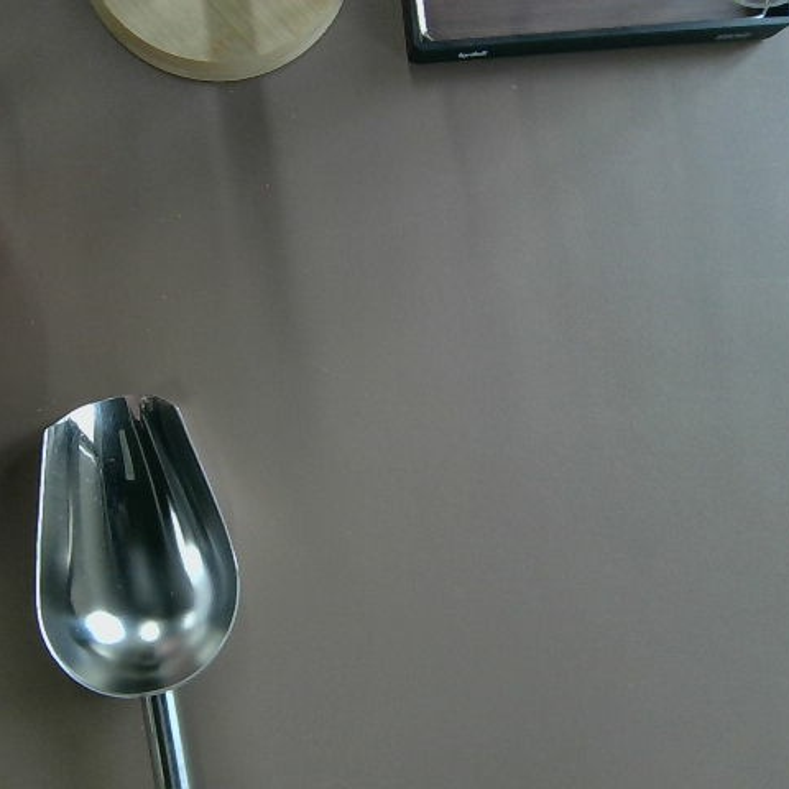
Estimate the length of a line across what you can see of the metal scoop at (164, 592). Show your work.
Actual size ≈ 9.7 cm
Edge pixels: (36, 592), (237, 592)
Apparent size = 237 - 36 = 201 px
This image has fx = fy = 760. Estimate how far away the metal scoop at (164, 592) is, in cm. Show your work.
Distance from the camera = focal length × actual size / apparent size = 760 × 9.7 / 201 = 36.7 cm
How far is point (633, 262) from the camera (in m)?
0.423
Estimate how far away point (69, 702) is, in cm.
39.9
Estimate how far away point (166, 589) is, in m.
0.380
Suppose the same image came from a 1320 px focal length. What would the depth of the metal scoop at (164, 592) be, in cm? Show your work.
Distance from the camera = focal length × actual size / apparent size = 1320 × 9.7 / 201 = 63.7 cm
